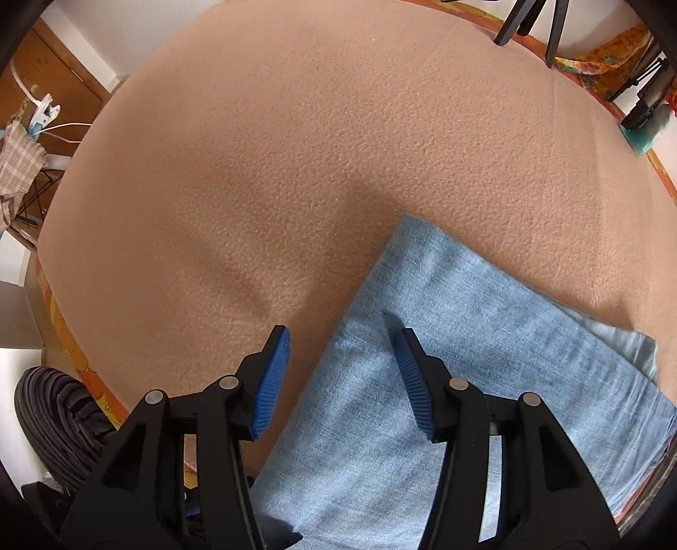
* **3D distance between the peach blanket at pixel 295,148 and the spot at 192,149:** 3.2 in.
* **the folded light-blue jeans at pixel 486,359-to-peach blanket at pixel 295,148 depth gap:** 1.3 in.
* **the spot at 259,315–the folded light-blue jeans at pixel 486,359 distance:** 4.8 in.
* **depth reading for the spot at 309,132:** 5.9 in.
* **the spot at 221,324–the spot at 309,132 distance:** 5.0 in.
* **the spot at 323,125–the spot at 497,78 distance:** 6.8 in.
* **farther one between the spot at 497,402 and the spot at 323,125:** The spot at 323,125.
